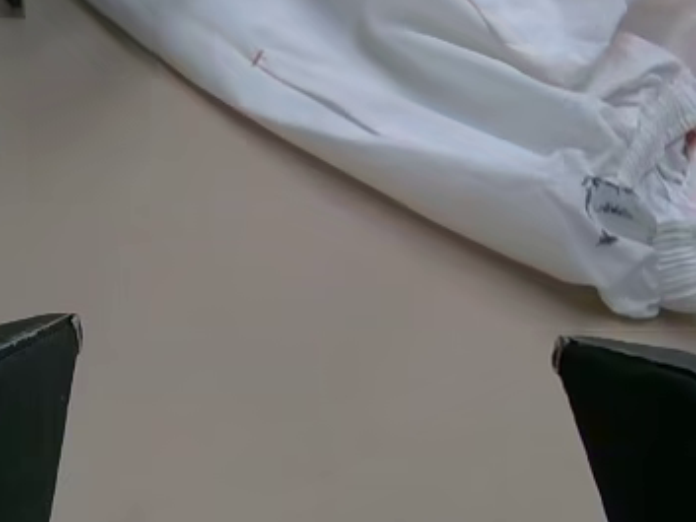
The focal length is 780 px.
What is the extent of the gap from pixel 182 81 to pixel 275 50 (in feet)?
0.153

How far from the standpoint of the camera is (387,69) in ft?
1.136

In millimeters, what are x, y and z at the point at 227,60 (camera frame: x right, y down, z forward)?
(-47, -79, 309)

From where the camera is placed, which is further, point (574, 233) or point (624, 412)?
point (574, 233)

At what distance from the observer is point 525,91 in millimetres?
323

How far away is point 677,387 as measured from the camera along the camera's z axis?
0.076m

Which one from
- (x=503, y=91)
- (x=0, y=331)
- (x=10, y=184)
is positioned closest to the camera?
(x=0, y=331)

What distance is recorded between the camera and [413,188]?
0.300 meters

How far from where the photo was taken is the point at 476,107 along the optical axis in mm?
328

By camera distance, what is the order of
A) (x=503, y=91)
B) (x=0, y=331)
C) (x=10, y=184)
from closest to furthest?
(x=0, y=331) < (x=10, y=184) < (x=503, y=91)

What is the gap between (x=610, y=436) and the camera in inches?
3.53

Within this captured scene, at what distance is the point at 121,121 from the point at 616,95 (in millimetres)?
227

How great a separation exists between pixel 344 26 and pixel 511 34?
0.240 ft

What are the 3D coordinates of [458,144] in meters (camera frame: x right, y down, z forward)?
(0.043, -0.046, 0.317)

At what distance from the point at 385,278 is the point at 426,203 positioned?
42 millimetres

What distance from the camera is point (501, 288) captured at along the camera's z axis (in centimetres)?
29.2

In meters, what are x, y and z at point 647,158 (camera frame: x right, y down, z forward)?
(0.125, -0.043, 0.345)

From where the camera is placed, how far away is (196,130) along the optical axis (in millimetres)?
286

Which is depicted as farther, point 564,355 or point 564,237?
point 564,237

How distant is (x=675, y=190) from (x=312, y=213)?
184 millimetres

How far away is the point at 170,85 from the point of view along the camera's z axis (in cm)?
29.7

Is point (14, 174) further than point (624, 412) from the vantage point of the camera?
Yes
